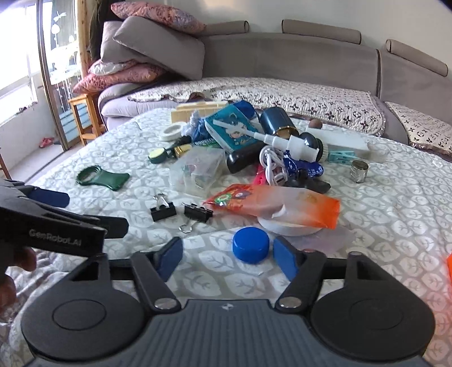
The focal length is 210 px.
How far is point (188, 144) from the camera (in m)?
0.29
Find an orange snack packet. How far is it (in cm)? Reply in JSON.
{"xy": [275, 204], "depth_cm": 16.8}
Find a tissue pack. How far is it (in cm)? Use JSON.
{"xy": [232, 131], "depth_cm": 28.1}
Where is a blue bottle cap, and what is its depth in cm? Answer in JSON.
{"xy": [251, 248], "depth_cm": 15.3}
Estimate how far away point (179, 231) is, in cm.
18.7
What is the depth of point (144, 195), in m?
0.23
